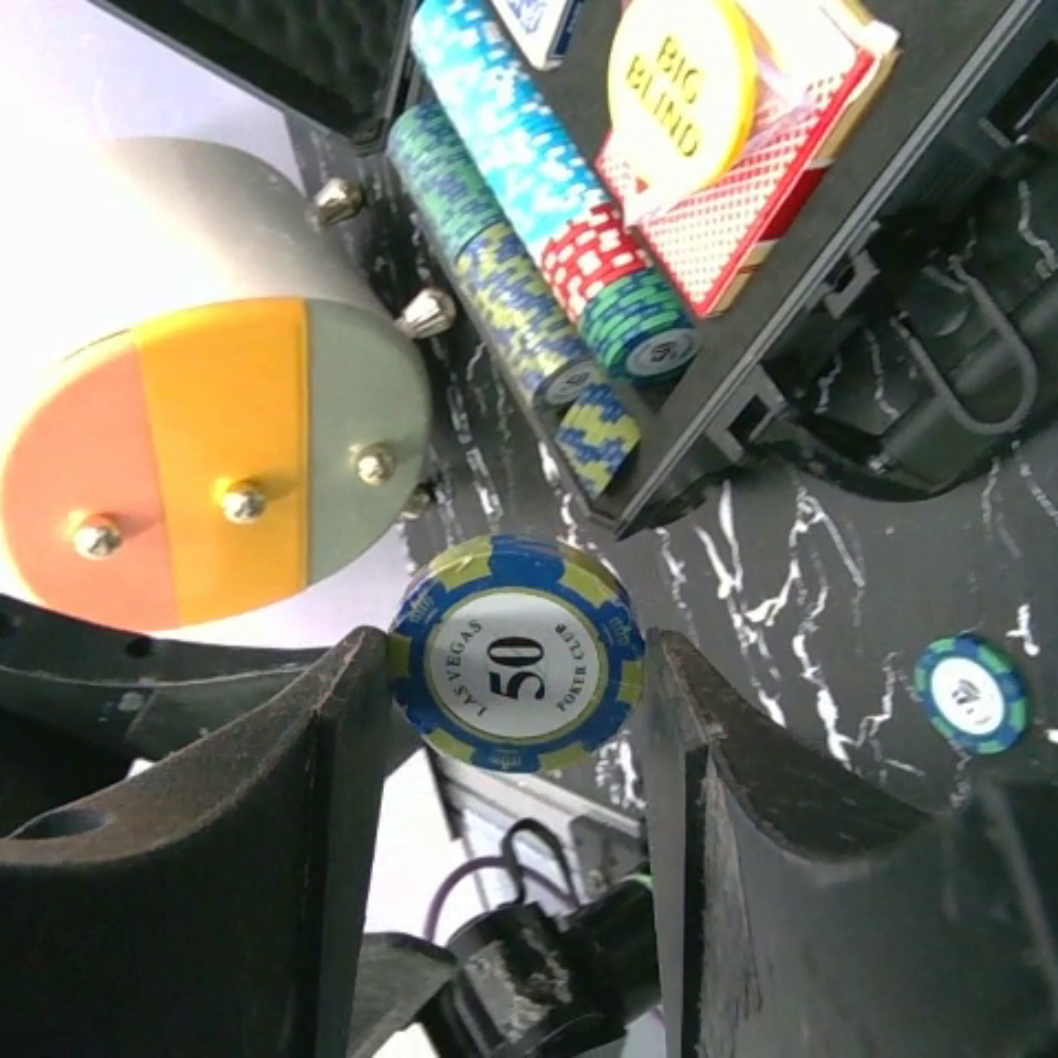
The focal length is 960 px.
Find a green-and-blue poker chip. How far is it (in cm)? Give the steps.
Pixel: (973, 688)
Opposite edges: (946, 639), (1001, 750)
Span in pixels = √((1001 − 946)² + (750 − 639)²) = 124 px
Physical span ≈ 3.9 cm
Depth = focal length × physical span / span in pixels = 960 × 3.9 / 124 = 30.2 cm
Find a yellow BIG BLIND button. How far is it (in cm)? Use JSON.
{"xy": [679, 76], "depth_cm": 23.7}
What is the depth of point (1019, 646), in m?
0.293
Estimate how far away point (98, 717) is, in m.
0.217
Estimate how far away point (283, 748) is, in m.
0.094
